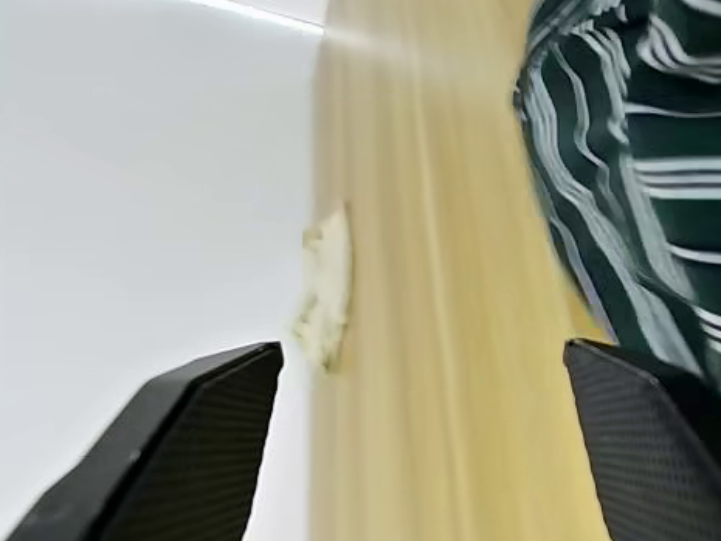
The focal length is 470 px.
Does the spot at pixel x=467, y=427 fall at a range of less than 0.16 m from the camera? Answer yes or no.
no

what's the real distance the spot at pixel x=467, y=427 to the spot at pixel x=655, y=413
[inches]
7.0 in

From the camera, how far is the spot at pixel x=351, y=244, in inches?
19.4 in

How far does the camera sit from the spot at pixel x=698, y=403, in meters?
0.059 m

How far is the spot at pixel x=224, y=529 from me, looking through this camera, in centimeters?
7.5 cm

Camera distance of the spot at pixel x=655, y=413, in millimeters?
63 mm

